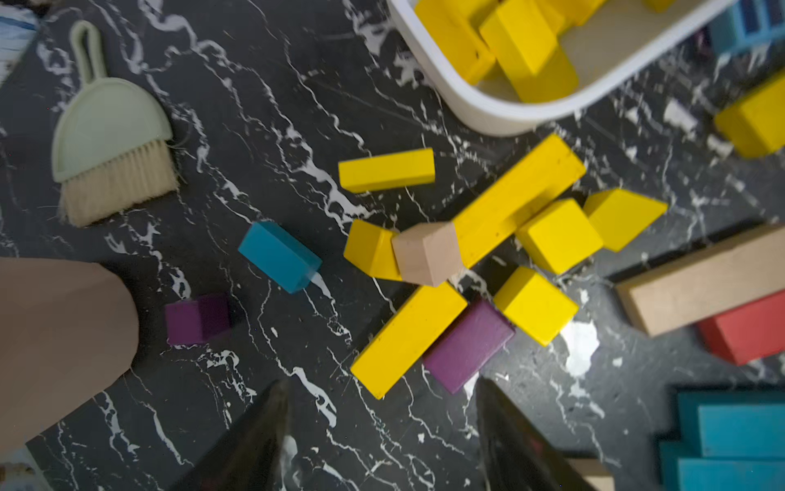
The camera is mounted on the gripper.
The tan cube — how much sideways and how much up or down to line up?
=> right by 0.024 metres, up by 0.010 metres
How far past the fingertips, in the pointing direction, is the tan cube?
=> 0.074 metres
